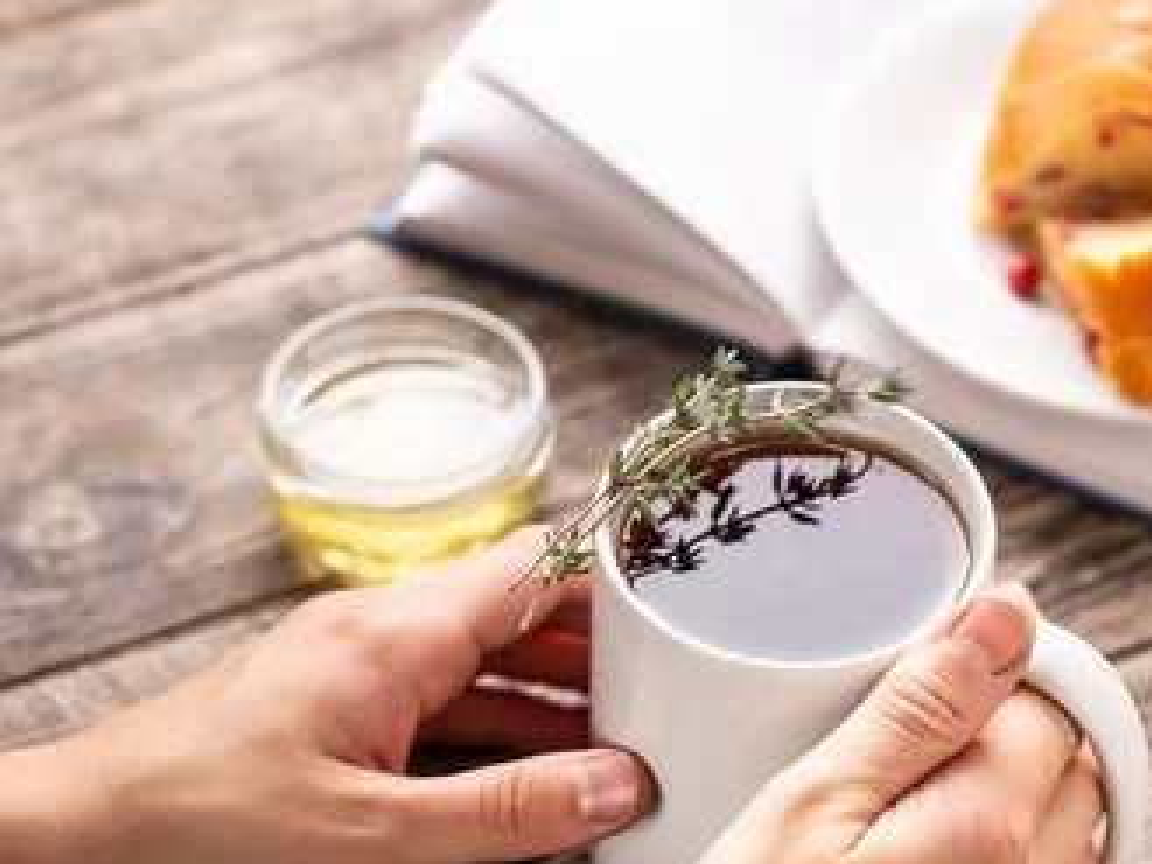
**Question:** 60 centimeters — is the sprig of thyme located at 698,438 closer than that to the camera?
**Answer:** Nope

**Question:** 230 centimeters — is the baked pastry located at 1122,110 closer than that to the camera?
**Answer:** Yep

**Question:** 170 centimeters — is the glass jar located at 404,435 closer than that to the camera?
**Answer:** Yep

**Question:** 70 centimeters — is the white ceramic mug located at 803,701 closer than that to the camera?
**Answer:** Nope

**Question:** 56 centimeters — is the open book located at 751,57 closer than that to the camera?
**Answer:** Nope

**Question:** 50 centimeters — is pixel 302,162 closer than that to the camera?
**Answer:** Nope

